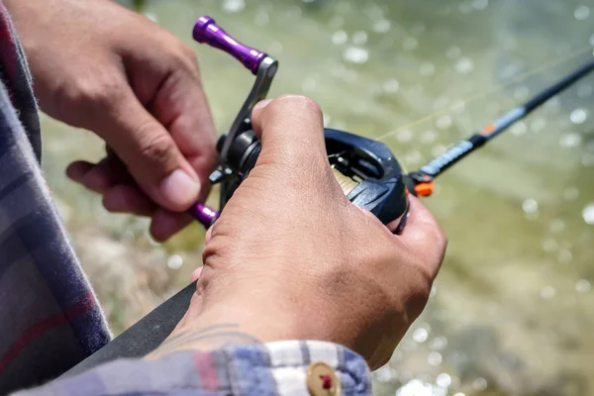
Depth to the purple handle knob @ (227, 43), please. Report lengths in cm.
About 35.0 centimetres

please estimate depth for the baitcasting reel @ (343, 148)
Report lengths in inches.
About 13.4 inches

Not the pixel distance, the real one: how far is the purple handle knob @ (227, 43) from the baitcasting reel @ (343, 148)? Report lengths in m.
About 0.061 metres

